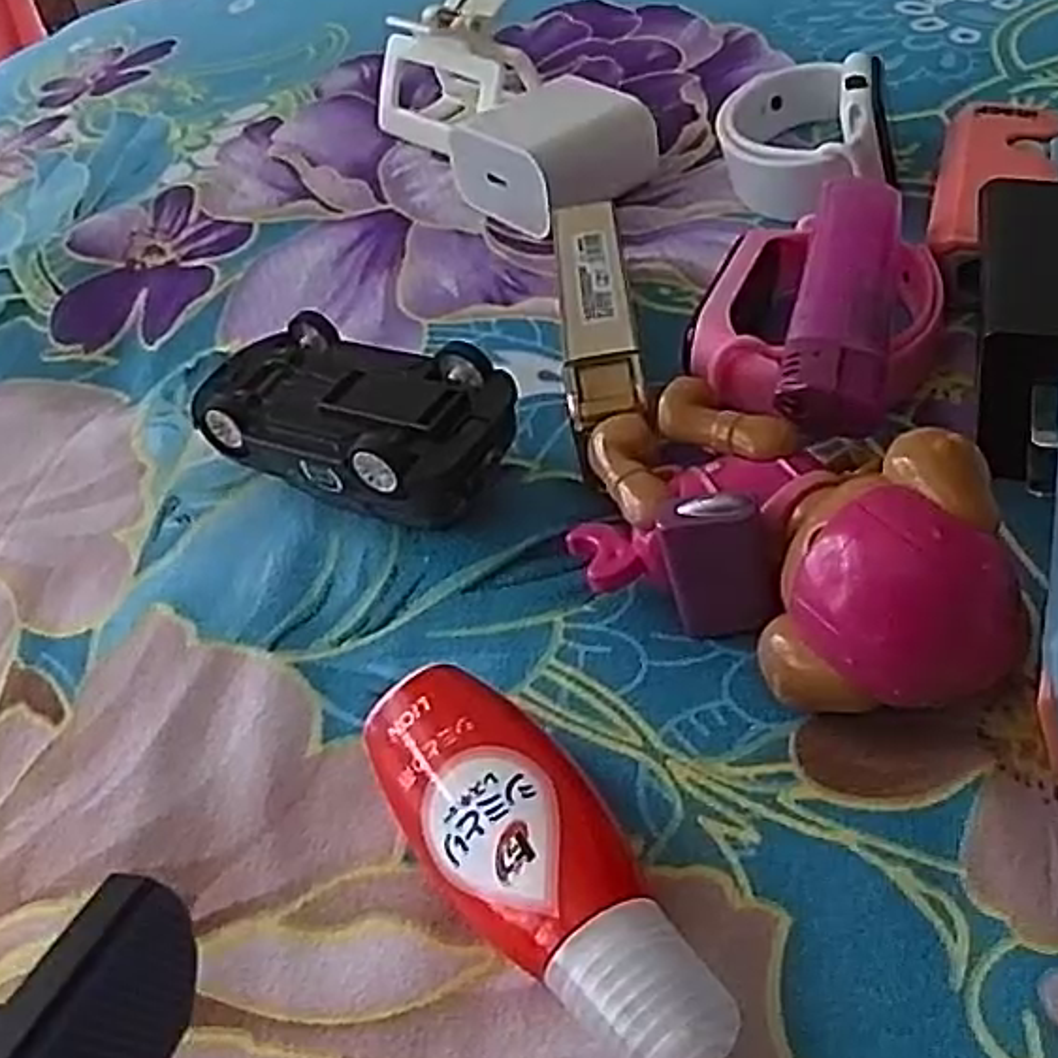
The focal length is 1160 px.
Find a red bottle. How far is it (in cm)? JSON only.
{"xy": [505, 819], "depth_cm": 16.1}
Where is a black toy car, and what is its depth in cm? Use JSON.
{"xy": [379, 430], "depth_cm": 21.6}
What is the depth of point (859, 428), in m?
0.208
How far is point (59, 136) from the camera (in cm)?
39.5
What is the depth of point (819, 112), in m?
0.317
